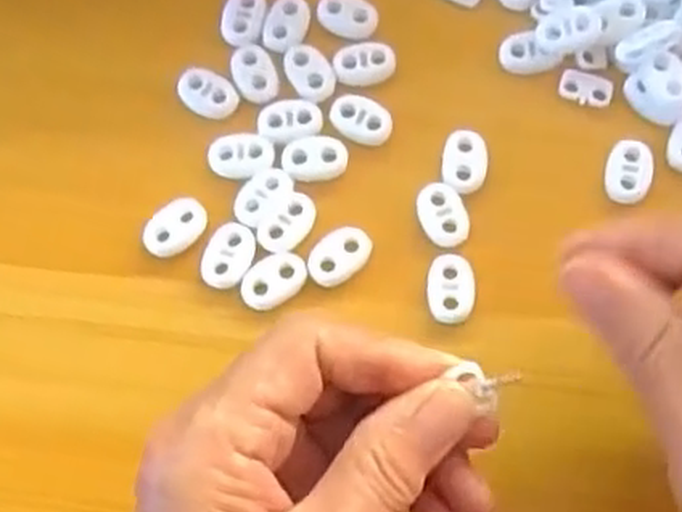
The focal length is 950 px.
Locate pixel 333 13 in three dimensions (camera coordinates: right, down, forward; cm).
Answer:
(-0.3, -8.7, 34.2)

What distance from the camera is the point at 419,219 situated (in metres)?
0.321

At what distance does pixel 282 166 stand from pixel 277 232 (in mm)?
24

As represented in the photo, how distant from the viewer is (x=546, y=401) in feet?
0.991

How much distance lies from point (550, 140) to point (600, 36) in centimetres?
4.0

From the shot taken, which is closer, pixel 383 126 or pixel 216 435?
pixel 216 435

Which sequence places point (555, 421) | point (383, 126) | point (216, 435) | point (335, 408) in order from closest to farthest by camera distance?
1. point (216, 435)
2. point (335, 408)
3. point (555, 421)
4. point (383, 126)

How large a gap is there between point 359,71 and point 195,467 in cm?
16.2

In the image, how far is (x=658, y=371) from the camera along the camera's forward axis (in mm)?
235

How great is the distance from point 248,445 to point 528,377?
0.109m

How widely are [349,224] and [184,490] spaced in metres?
0.120

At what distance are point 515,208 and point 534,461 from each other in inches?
3.30

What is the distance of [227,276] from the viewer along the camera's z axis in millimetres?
318

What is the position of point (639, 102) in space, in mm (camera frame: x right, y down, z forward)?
(104, -53, 328)

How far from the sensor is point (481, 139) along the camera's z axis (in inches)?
12.90

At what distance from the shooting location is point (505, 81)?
1.105 feet

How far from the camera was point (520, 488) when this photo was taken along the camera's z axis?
299 mm

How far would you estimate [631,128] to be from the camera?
0.327m

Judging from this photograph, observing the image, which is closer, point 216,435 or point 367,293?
point 216,435

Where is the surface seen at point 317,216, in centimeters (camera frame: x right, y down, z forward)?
(-0.8, -1.3, 32.4)

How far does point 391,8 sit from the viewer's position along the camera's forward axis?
0.347 metres

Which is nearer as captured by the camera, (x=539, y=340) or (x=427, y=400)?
(x=427, y=400)

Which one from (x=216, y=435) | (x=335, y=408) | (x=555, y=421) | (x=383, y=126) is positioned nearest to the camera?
(x=216, y=435)
